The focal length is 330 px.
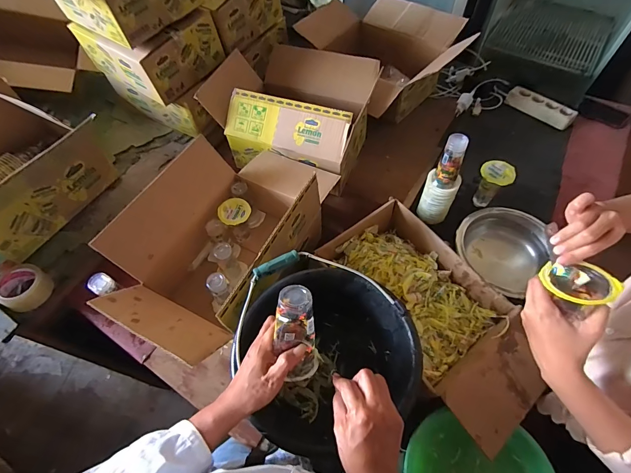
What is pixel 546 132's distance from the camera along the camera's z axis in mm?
1004

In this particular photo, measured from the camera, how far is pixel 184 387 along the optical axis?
686mm

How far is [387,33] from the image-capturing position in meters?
1.12

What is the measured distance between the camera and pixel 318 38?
111.3 centimetres

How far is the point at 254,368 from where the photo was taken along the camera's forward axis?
41.7 centimetres

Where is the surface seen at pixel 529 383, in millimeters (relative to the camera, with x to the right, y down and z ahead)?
(370, 255, 587)

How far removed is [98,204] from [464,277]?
934mm

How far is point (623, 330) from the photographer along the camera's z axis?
18.80 inches

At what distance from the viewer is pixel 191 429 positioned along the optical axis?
382mm

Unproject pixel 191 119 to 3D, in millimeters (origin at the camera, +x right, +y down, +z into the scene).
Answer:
(-355, -333, 945)

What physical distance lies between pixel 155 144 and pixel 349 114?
0.61 metres

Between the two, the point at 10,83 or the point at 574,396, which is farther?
the point at 10,83

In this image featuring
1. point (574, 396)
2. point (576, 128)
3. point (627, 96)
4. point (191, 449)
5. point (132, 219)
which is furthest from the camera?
point (627, 96)

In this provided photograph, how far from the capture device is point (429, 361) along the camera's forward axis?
61.8 centimetres

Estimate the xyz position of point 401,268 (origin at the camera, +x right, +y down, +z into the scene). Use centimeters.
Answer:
(18.1, 6.8, 71.3)

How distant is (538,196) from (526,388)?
1.779ft

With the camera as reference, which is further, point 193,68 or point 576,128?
point 576,128

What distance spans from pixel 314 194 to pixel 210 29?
0.57 meters

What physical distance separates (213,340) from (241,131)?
548 millimetres

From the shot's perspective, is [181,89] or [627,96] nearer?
[181,89]

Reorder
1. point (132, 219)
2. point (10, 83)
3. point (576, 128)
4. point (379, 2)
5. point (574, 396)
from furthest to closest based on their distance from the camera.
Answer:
1. point (379, 2)
2. point (576, 128)
3. point (10, 83)
4. point (132, 219)
5. point (574, 396)

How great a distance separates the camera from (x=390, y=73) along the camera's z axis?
115.3cm

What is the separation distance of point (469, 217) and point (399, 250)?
0.665ft
